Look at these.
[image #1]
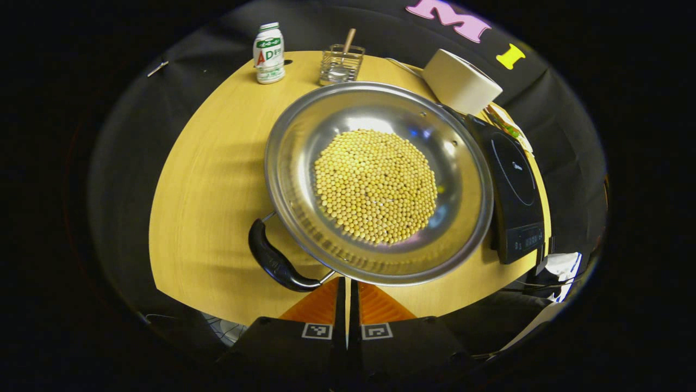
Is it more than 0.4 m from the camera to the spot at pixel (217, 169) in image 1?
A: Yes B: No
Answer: B
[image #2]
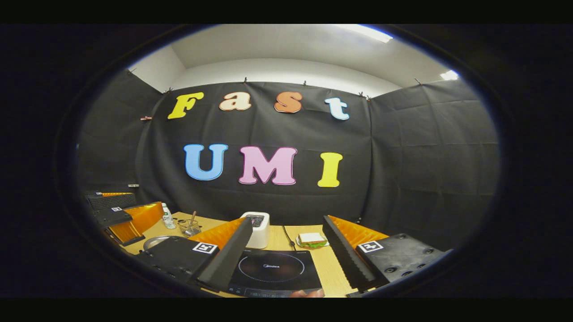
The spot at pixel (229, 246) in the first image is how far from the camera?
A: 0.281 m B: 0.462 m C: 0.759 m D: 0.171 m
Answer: D
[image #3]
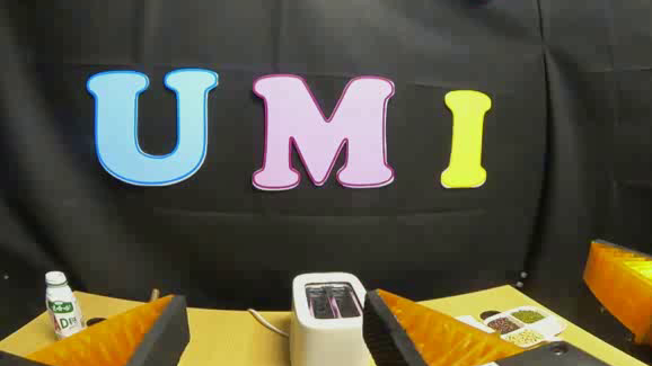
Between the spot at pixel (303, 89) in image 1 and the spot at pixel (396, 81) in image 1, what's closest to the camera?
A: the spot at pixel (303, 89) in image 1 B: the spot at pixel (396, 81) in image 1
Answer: A
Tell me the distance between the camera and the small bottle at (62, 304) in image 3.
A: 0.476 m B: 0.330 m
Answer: A
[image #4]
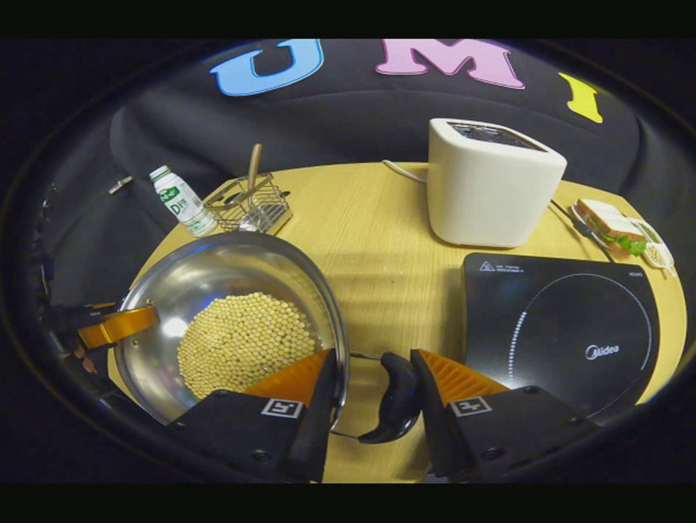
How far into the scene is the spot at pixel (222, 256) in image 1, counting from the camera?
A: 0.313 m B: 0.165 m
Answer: B
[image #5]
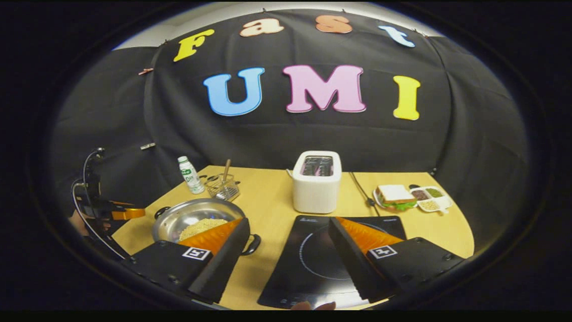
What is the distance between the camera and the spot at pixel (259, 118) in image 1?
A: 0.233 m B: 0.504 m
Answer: A
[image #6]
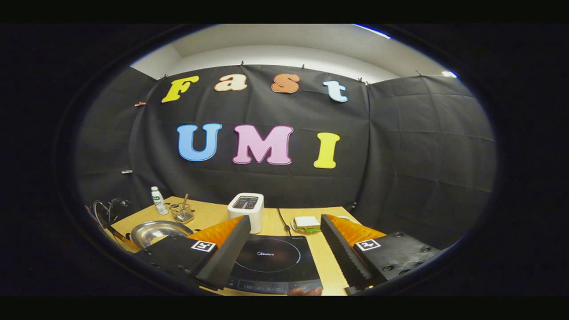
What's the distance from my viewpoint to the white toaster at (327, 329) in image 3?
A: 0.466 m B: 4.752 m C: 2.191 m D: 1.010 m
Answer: A
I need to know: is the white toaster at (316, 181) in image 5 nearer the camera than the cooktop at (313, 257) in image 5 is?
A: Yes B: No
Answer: B
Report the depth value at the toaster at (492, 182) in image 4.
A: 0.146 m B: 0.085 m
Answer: A
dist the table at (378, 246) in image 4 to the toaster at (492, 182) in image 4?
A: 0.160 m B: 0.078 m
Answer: A
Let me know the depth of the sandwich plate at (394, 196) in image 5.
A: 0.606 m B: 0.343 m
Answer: B
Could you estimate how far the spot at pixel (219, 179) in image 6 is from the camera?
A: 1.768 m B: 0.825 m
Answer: B
